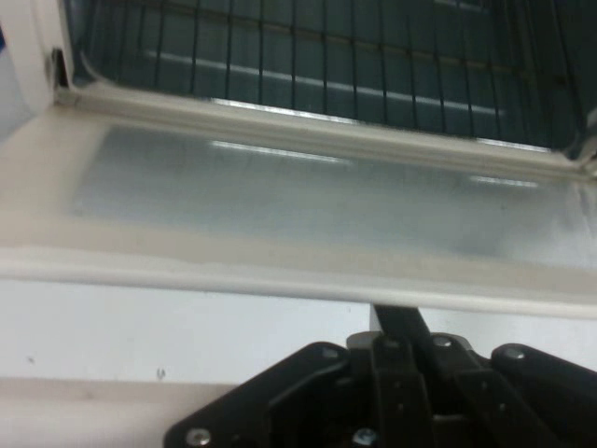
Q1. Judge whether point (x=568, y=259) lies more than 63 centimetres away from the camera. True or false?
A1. False

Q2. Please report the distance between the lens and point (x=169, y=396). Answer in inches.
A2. 13.5 inches

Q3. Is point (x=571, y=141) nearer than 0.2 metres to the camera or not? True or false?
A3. False

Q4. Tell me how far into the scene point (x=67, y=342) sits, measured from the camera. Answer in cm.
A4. 33.8 centimetres

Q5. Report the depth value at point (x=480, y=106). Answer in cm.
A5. 40.6 centimetres

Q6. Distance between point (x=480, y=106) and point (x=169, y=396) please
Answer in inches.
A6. 11.3 inches

